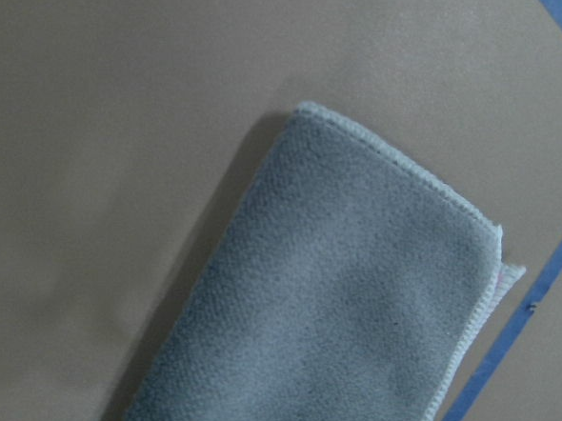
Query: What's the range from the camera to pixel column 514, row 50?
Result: 0.183 metres
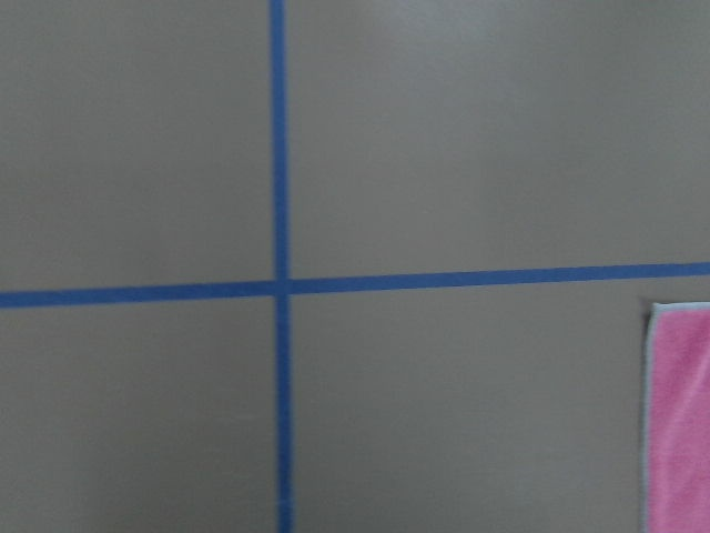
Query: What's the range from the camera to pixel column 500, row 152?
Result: 0.369 metres
